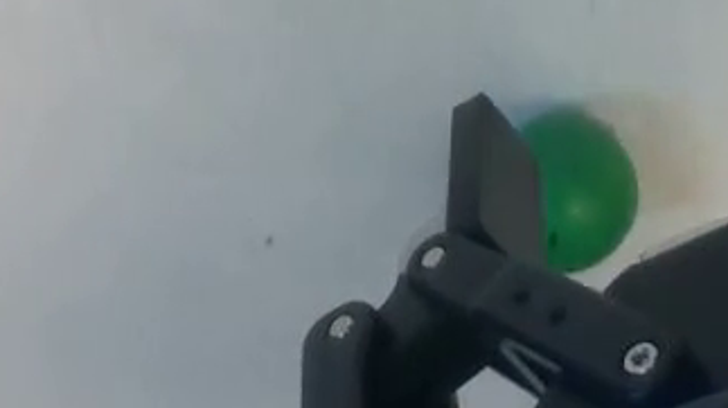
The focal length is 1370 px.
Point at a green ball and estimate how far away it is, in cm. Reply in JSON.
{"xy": [584, 167], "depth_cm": 36.1}
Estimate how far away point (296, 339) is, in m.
0.450
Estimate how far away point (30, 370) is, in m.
0.464
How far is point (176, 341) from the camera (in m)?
0.453
